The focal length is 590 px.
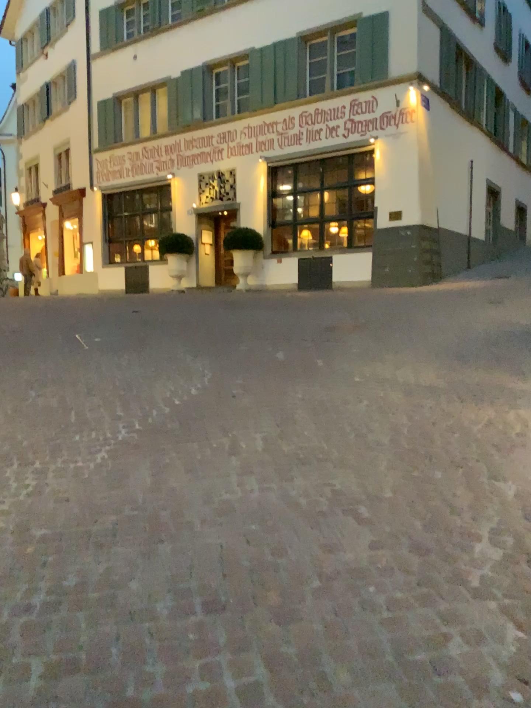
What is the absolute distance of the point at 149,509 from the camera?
2.81 meters

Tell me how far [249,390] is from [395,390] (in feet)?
3.90

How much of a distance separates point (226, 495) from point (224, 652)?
114 cm

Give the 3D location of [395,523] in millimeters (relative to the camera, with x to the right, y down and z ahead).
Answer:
(587, 790, 2623)

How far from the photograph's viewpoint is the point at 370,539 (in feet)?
8.18

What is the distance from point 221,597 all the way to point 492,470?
5.73 feet

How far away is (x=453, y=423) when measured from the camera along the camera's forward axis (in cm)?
389

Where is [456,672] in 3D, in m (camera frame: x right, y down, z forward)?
(0.57, 0.97, 1.74)

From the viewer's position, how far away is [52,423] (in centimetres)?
409

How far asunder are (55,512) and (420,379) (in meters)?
3.19

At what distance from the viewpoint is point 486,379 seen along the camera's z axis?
4.88 meters

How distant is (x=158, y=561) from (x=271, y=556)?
46cm

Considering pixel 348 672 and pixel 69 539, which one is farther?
pixel 69 539

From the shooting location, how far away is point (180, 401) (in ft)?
15.0

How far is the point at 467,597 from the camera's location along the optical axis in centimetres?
209

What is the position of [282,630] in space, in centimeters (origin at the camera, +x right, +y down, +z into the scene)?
(6, 93, 192)

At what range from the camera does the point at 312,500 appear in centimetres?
286

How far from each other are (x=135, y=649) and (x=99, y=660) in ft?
0.36

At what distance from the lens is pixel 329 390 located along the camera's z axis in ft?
15.7
